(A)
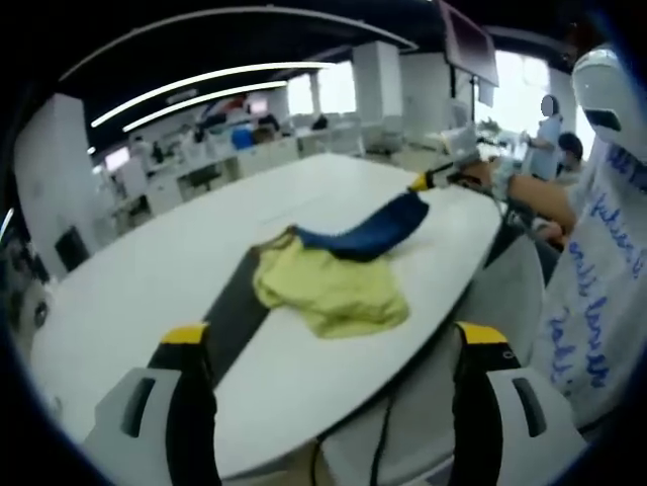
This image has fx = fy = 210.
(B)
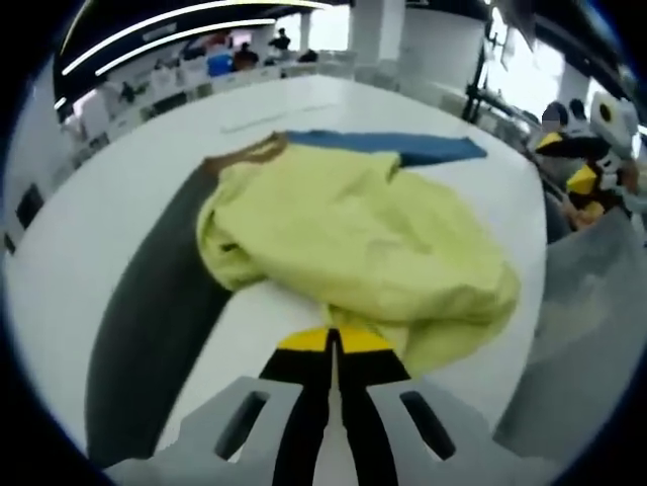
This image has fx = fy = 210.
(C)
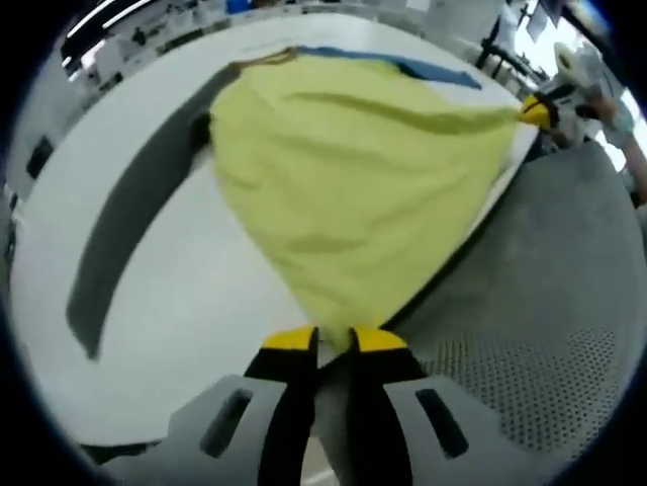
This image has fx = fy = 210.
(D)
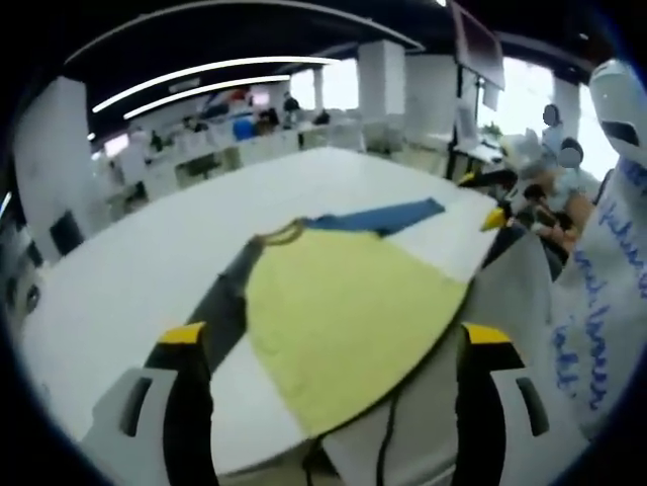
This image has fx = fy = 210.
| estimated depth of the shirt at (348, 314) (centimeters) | 34 |
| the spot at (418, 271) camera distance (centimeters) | 41 |
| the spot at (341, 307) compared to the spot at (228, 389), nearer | spot at (228, 389) |
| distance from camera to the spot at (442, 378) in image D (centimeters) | 23 |
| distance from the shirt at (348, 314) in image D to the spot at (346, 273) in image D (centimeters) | 10 |
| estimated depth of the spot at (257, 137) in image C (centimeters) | 19 |
